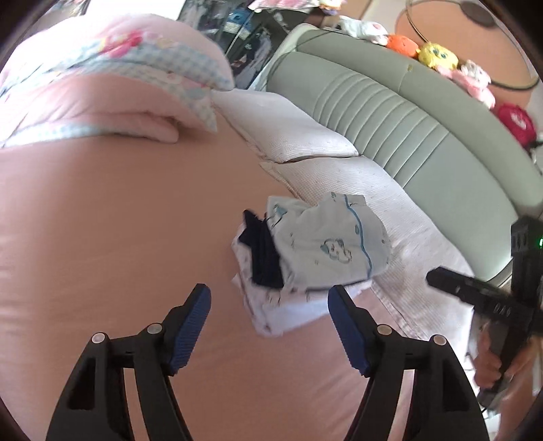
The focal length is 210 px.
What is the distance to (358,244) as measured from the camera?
0.257m

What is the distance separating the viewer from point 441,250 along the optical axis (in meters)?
0.437

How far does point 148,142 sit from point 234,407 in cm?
55.1

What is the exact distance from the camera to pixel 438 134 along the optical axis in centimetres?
49.2

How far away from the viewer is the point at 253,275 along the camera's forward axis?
226mm

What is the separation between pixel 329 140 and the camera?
684mm

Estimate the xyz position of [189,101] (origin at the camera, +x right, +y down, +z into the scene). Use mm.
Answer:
(-194, -311, 416)

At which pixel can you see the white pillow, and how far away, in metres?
(400, 217), 0.492 metres

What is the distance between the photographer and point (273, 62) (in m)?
1.012

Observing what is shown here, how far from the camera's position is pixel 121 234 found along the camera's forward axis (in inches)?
10.19

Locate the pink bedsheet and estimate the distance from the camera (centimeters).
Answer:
(102, 237), 24.0 centimeters

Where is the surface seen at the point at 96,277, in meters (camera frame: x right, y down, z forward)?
(-0.228, 0.062, 0.203)

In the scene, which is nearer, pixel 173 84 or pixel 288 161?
pixel 173 84

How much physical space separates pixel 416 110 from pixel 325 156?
0.422 metres

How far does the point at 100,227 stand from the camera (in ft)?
0.812

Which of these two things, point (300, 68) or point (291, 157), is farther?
point (300, 68)

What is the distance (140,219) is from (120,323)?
167 mm

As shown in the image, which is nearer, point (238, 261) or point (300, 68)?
point (238, 261)

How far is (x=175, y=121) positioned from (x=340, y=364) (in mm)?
620

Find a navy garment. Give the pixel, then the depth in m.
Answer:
(263, 256), 0.236 m
